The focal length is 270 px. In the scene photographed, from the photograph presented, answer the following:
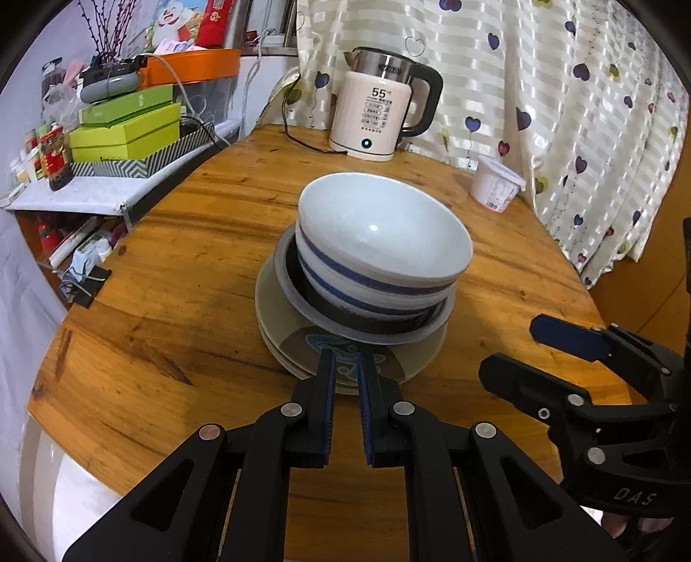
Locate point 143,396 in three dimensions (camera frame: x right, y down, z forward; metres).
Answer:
(-0.143, 0.076, 0.139)

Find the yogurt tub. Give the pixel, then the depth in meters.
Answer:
(497, 186), 0.429 meters

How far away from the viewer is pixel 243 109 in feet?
1.905

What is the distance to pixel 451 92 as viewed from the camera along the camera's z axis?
1.657 ft

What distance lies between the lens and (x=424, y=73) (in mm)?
391

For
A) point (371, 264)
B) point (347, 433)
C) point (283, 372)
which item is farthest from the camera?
point (283, 372)

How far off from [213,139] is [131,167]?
0.744ft

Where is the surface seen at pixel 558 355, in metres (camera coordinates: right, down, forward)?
(0.267, 0.081, 0.243)

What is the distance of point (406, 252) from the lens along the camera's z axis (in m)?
0.180

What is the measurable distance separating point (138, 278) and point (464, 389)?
316 mm

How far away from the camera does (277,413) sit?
0.248 feet

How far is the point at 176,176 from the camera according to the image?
39.9cm

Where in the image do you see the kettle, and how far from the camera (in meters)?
(385,108), 0.411 meters

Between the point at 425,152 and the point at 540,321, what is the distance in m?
0.619

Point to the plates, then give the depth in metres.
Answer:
[415, 359], 0.172 metres

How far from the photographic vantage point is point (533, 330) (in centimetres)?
14.2

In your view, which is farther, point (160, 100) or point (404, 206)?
point (160, 100)

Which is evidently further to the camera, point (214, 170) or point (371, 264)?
point (214, 170)

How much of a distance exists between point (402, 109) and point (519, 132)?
35.8cm

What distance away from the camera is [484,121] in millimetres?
543

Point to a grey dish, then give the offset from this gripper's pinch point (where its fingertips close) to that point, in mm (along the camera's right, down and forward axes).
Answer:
(363, 329), offset (11, -13, 15)
